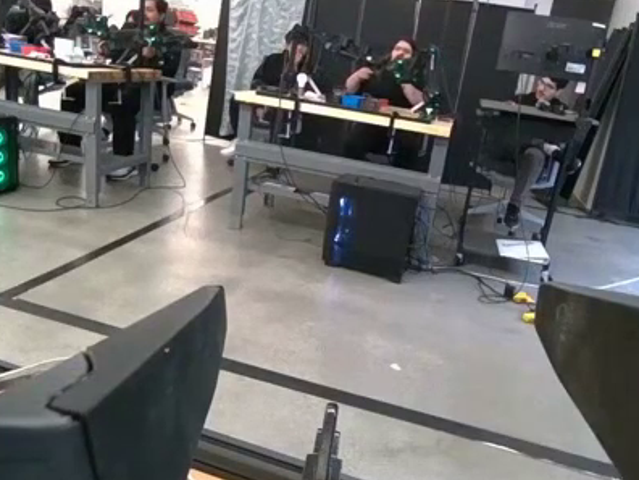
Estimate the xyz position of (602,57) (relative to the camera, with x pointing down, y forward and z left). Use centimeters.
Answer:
(-97.2, 269.3, -151.2)

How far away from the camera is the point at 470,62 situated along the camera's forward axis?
3.468 meters

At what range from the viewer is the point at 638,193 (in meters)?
4.633

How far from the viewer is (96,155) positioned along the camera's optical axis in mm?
3320

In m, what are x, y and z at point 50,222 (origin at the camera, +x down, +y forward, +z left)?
(-0.105, 3.063, 1.543)

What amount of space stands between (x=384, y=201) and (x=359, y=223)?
197 millimetres

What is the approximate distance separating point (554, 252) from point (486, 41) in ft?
5.074

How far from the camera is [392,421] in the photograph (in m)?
1.817

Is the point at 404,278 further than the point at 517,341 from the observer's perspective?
Yes

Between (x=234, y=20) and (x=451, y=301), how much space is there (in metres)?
2.395

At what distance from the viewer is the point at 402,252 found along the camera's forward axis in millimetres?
2891

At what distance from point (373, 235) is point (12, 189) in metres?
2.377

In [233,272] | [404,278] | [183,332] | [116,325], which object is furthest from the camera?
[404,278]

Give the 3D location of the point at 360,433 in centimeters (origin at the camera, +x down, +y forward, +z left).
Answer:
(63.1, 173.4, -13.6)

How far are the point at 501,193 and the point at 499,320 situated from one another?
1.473 meters

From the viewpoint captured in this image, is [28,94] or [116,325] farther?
[28,94]

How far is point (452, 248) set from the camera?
3.391m

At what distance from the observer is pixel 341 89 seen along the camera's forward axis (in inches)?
117.65

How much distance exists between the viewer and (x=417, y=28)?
350.3 centimetres

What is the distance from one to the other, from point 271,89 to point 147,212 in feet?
3.745

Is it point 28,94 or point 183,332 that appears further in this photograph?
point 28,94

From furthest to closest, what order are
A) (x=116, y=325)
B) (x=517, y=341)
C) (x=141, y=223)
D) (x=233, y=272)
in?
1. (x=141, y=223)
2. (x=233, y=272)
3. (x=517, y=341)
4. (x=116, y=325)

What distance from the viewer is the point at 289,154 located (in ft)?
10.450
